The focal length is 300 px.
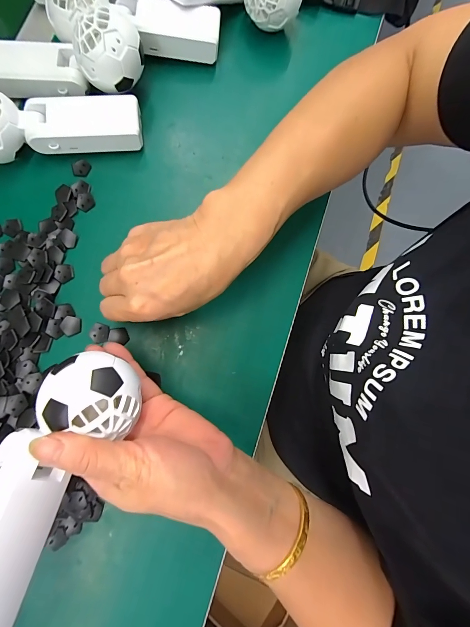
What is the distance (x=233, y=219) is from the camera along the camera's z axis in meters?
0.204

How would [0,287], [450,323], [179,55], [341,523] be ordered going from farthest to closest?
[179,55] → [0,287] → [341,523] → [450,323]

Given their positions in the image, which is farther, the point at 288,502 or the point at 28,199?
the point at 28,199

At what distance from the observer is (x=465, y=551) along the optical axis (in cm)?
14.4

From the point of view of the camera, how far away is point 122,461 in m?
0.164

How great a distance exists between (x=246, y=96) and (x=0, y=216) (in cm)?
29.3

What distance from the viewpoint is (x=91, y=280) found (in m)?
0.285

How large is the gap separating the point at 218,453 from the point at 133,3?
426mm

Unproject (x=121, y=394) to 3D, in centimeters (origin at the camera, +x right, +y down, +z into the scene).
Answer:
(-7.0, 4.9, 17.9)

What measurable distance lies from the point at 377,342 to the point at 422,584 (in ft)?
0.422

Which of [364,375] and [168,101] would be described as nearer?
[364,375]

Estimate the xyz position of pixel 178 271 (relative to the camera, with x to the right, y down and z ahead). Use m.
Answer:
(-0.041, -0.030, 0.206)

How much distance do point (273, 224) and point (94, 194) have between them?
7.79 inches

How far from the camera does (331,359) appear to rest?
24.9 cm

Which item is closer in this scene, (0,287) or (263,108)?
(0,287)

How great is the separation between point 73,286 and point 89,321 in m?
0.038

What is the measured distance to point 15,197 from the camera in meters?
0.285

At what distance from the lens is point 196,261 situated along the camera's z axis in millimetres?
206

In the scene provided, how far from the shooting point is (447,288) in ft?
0.640

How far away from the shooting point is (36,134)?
0.867ft

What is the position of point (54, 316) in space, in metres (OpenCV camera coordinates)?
(-0.172, 0.003, 0.271)

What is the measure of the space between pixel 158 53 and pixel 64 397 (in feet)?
1.174

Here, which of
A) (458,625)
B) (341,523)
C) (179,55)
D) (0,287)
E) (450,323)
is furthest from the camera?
(179,55)
